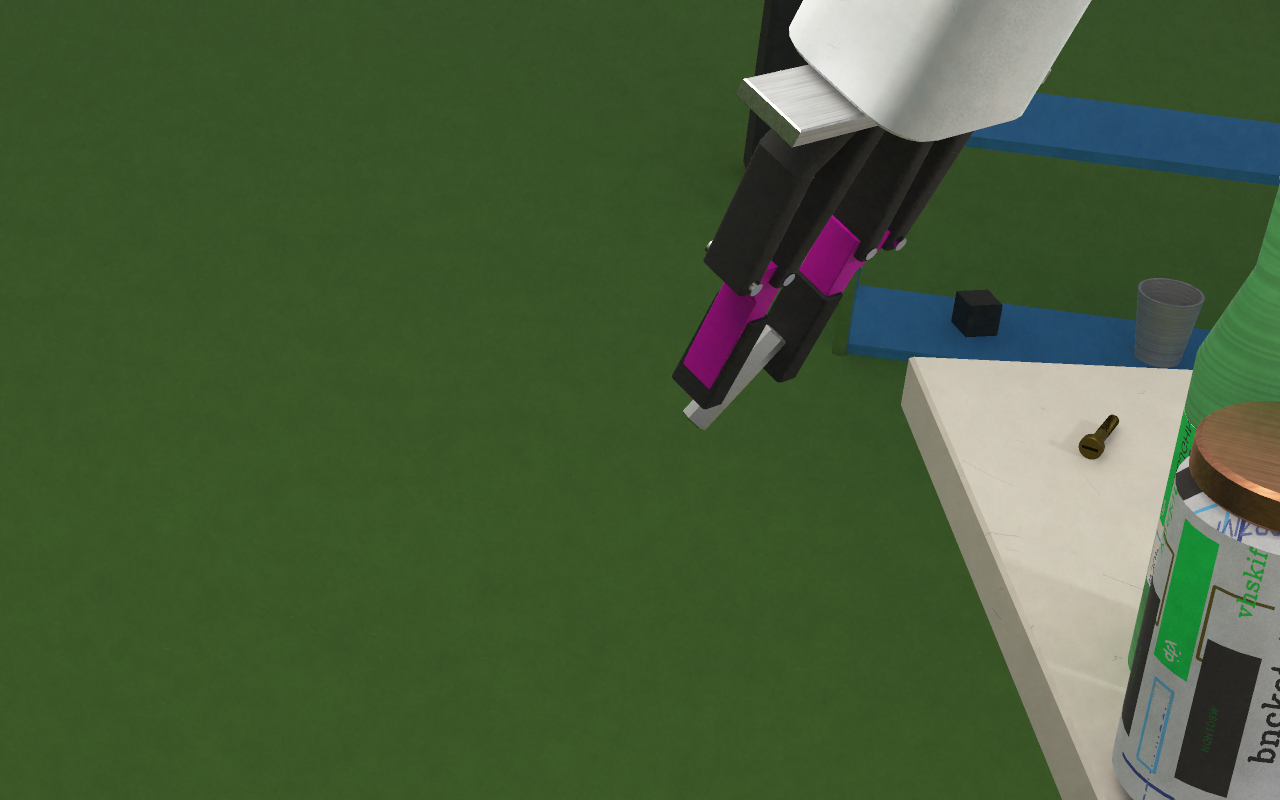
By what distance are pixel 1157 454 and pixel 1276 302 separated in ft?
0.873

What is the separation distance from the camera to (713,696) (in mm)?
2266

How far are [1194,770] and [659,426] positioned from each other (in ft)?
5.769

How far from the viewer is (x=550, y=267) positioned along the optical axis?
9.861ft

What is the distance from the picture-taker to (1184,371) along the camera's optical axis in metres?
1.315

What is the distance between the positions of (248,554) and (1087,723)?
4.801ft

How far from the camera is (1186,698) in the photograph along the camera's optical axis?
36.97 inches

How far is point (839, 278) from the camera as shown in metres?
0.796

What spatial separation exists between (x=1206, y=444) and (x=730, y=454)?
173.6cm

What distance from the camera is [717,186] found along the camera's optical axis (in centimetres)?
326.9

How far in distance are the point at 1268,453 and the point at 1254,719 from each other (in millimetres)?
94

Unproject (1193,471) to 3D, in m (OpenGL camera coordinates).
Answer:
(0.194, -0.025, -0.927)

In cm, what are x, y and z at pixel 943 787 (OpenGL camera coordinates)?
(25.0, -32.0, -218.2)

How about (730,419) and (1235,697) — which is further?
(730,419)

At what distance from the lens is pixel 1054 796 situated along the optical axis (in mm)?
2188

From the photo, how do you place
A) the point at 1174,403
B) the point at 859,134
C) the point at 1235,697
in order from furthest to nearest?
the point at 1174,403 → the point at 1235,697 → the point at 859,134

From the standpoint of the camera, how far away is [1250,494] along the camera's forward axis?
2.955ft

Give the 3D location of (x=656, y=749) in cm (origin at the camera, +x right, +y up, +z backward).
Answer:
(1.4, -28.9, -218.7)

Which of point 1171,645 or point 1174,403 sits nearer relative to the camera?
point 1171,645

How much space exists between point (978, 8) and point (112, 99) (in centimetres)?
274.3

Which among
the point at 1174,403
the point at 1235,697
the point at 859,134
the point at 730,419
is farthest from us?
the point at 730,419

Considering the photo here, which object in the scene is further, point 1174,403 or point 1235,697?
point 1174,403

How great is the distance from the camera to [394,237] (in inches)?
119.42
